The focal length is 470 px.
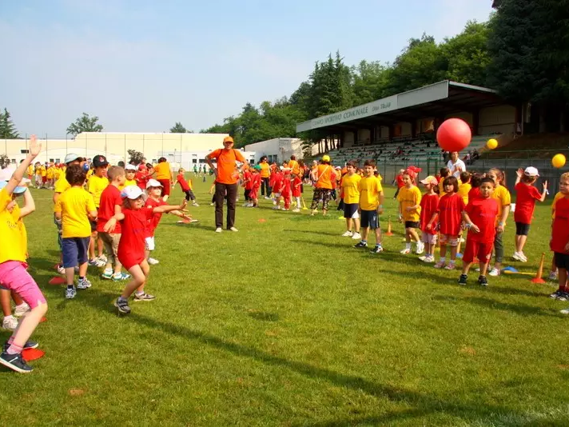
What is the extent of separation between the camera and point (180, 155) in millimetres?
79249

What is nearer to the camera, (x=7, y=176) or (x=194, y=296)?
(x=7, y=176)

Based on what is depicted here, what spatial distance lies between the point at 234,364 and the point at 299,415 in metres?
1.04

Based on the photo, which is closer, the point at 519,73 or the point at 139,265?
the point at 139,265

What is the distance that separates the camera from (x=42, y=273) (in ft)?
25.5

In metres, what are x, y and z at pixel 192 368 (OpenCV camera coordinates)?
(-0.82, 1.38, 4.26)

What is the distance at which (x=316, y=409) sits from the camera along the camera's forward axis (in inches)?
139

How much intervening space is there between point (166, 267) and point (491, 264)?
5.86 meters

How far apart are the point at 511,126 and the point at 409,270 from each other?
3726cm

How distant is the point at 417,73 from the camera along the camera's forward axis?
2279 inches

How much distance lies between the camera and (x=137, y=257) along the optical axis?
5627 millimetres

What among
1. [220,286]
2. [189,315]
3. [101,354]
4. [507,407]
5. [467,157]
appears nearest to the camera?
[507,407]

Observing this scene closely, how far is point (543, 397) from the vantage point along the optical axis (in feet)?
12.2

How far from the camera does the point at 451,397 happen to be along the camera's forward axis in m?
3.71

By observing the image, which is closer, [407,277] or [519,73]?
[407,277]

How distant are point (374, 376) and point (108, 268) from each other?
489 centimetres

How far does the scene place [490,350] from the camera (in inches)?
184

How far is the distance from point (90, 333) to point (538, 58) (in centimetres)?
3924

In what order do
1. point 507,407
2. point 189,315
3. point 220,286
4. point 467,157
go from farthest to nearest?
point 467,157 > point 220,286 > point 189,315 > point 507,407

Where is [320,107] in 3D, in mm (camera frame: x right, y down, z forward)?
(5913, -17171, 76805)

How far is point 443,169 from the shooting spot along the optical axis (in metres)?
9.56

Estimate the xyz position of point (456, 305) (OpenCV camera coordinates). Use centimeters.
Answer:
(225, 120, 613)

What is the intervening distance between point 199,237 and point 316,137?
217ft
